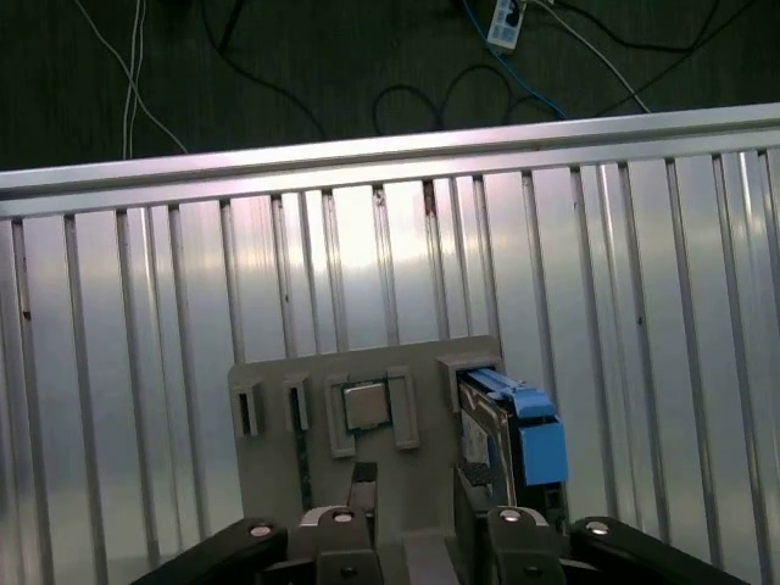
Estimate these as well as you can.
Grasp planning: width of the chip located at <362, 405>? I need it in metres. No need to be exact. Probably around 0.03 metres.
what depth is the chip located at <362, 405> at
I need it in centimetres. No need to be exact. It's roughly 36 centimetres from the lens.
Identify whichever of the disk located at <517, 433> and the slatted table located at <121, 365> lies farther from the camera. The slatted table.
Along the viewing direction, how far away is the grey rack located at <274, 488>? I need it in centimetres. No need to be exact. The grey rack located at <274, 488> sits about 36 centimetres away.
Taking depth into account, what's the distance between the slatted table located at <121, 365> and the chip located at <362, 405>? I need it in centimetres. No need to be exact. Just about 19 centimetres.
